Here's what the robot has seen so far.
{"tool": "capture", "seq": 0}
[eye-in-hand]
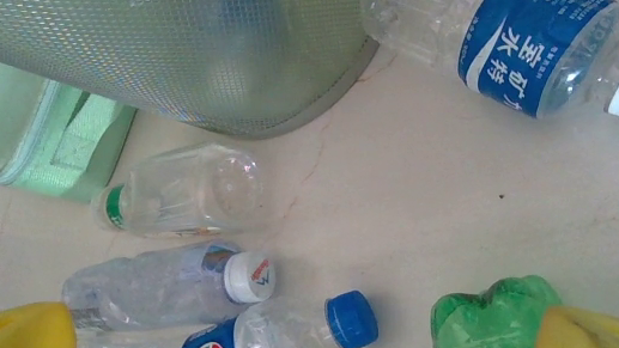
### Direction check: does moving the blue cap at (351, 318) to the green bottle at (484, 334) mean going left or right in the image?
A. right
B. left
A. right

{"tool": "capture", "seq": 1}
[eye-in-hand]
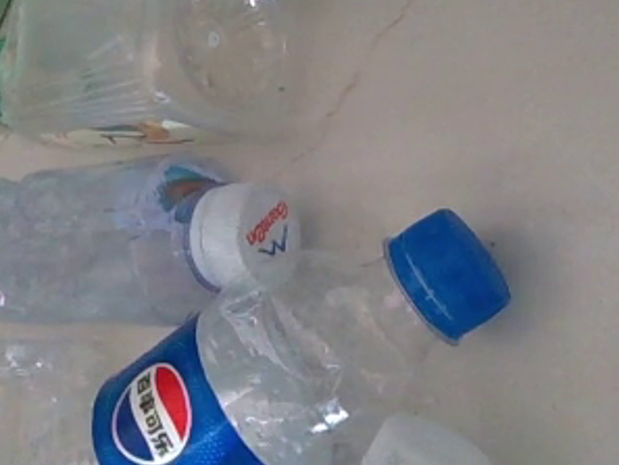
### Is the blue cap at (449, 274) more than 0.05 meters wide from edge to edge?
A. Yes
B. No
B. No

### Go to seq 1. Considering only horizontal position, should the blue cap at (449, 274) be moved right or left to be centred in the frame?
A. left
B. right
A. left

